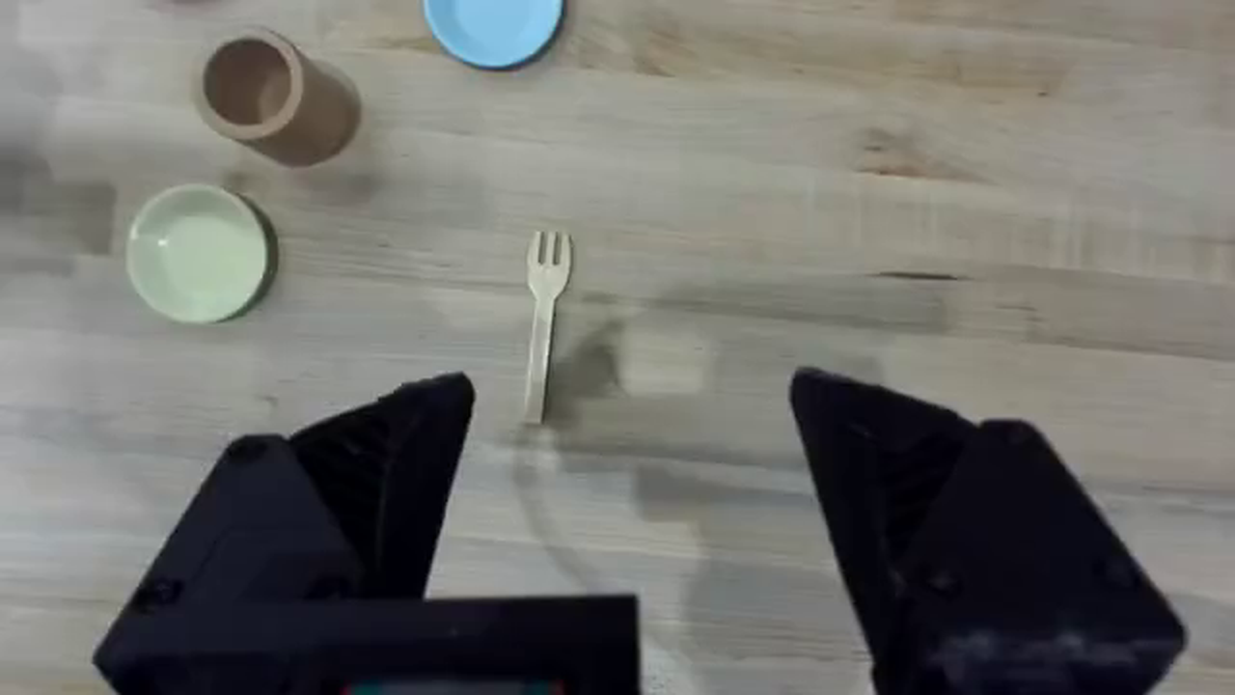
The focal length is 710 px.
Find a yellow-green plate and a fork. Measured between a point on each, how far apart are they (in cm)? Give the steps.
Yellow-green plate: at (199, 244), depth ~ 40.9 cm
Fork: at (550, 242), depth ~ 41.1 cm
Offset across the image ~ 20.4 cm
Depth offset = 41.1 - 40.9 = 0.2 cm
Total distance = sqrt(offset across the image**2 + depth offset**2) = sqrt(20.4**2 + 0.2**2) = 20.4 cm
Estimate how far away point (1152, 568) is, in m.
0.413
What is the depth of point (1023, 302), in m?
0.414
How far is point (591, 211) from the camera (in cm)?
41.4
